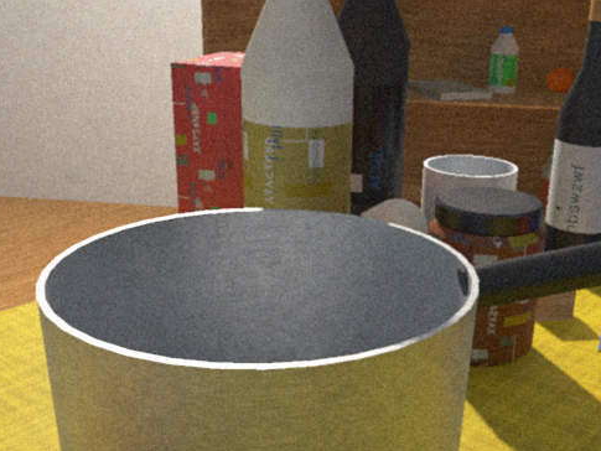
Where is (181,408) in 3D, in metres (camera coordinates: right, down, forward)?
(-0.043, 0.067, 0.291)

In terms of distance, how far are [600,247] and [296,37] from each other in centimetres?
24.1

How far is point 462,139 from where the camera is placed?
2.04 meters

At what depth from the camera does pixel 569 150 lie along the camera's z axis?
26.27 inches

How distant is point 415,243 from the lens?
0.43 meters

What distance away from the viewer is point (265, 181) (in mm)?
544

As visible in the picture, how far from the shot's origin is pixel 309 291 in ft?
1.57

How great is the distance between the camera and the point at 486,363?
519 millimetres

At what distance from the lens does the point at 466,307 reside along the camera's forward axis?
1.092ft

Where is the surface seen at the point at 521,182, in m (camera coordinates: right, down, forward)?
(0.571, -0.112, 2.043)

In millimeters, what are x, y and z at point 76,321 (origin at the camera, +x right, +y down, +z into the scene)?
(-111, 48, 404)

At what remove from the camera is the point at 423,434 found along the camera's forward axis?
1.055 feet

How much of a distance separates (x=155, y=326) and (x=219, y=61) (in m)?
0.24

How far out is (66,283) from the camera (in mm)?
393
